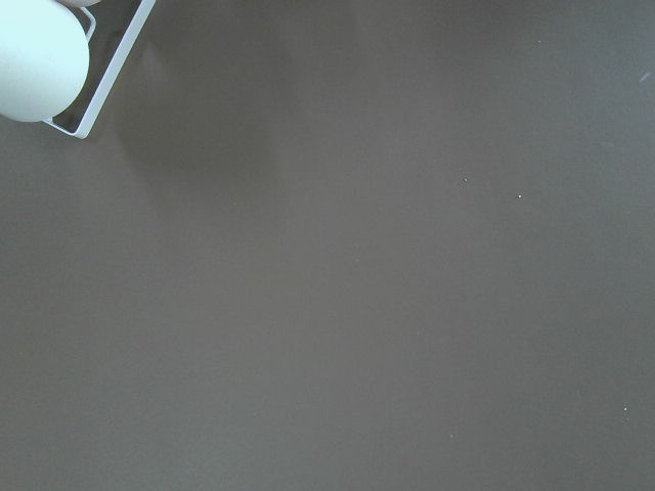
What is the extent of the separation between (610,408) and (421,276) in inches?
6.89

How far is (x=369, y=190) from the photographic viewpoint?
36.2cm

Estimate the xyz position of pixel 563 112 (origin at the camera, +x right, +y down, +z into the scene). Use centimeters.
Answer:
(17.6, -10.2, 35.5)

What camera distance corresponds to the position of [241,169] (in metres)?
0.365

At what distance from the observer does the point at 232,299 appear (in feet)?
1.211

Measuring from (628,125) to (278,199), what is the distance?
0.878 feet

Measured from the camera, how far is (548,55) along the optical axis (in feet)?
1.160

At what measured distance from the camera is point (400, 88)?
0.359 m

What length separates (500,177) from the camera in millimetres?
358

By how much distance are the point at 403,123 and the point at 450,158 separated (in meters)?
0.044

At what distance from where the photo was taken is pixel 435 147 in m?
0.359

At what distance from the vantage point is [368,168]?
0.362 m

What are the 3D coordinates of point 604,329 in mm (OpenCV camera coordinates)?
(208, 62, 358)

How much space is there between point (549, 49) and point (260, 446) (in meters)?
0.373

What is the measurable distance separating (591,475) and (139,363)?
0.359 m

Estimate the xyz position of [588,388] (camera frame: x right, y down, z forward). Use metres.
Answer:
(0.198, 0.106, 0.360)

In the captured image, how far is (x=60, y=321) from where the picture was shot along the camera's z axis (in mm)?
375

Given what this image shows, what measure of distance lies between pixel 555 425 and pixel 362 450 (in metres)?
0.148
